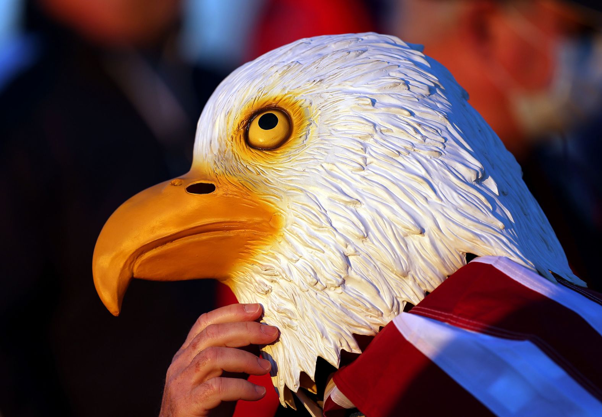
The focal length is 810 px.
the eagle eye z distance from camera: 63.7 cm
the yellow beak depth (from camera): 62.4 cm
max dimension of the yellow beak: 14.6 cm
the eagle eye width: 3.7 cm
depth reading for the bald eagle mask: 60.5 cm
